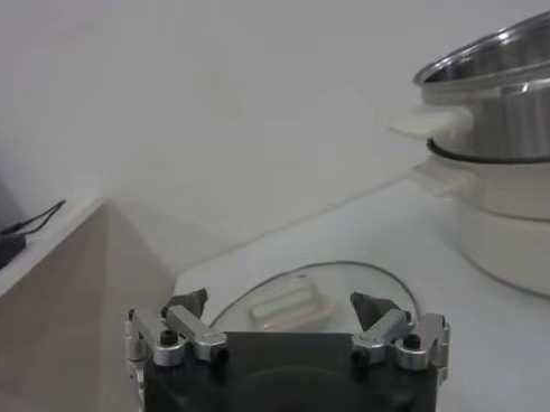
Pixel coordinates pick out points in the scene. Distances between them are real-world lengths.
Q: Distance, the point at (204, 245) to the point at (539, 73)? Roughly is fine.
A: 0.59 m
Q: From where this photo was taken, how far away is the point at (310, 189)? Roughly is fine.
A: 0.70 m
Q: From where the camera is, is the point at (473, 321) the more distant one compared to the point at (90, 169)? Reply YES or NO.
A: NO
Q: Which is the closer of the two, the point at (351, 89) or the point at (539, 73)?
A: The point at (539, 73)
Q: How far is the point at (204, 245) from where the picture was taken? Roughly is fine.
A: 0.72 m
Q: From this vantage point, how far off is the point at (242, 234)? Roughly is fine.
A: 0.72 m
